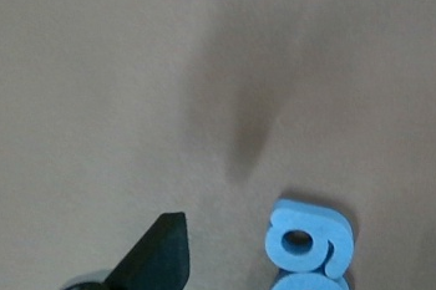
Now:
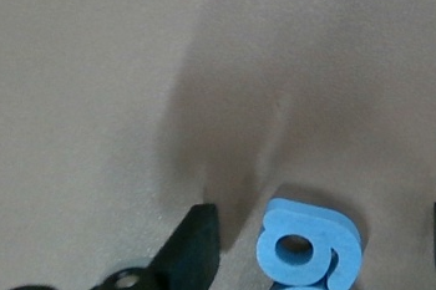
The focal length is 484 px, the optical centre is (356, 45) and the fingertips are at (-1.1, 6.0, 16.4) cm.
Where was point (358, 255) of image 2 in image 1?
[350, 246]
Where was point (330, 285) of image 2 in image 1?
[327, 271]
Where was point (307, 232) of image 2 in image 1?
[307, 227]
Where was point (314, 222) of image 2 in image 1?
[313, 219]
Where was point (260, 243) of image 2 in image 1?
[269, 237]
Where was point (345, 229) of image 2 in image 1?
[339, 224]
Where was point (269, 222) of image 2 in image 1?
[276, 219]
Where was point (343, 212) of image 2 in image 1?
[337, 210]
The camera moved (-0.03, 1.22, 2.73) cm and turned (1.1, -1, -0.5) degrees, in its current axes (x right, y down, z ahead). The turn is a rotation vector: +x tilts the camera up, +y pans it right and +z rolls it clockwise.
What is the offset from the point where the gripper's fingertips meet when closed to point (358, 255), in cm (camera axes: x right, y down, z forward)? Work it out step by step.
Same point in image 1: (350, 246)
Lens distortion: small
With the camera's turn undone = (350, 246) rotated by (-1.1, 1, 0.5) degrees = (357, 257)
Parallax in y = 257 − 255 = 2 px, too small to triangulate
Depth by eye ≈ 14.9 cm
Right of the camera = (x − centre x) × depth ÷ focal length = (358 − 356) × 14.9 ÷ 484 = 0.1 cm
Down from the camera = (y − centre y) × depth ÷ focal length = (255 − 45) × 14.9 ÷ 484 = 6.5 cm
From the fingertips = (right, down, depth) − fingertips = (0.1, 6.5, 14.9) − (-1.1, 6.0, 16.4) = (1.2, 0.5, -1.5) cm
Between the fingers? yes
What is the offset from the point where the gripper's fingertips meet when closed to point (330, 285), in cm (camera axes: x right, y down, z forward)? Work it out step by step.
Same point in image 1: (327, 271)
Lens distortion: small
With the camera's turn undone = (327, 271) rotated by (-1.1, 1, 0.5) degrees = (333, 282)
Parallax in x = 333 − 330 = 3 px, too small to triangulate
Depth by eye ≈ 15.0 cm
Right of the camera = (x − centre x) × depth ÷ focal length = (330 − 356) × 15.0 ÷ 484 = -0.8 cm
Down from the camera = (y − centre y) × depth ÷ focal length = (285 − 45) × 15.0 ÷ 484 = 7.4 cm
From the fingertips = (right, down, depth) − fingertips = (-0.8, 7.4, 15.0) − (-1.1, 6.0, 16.4) = (0.3, 1.4, -1.4) cm
Between the fingers? maybe
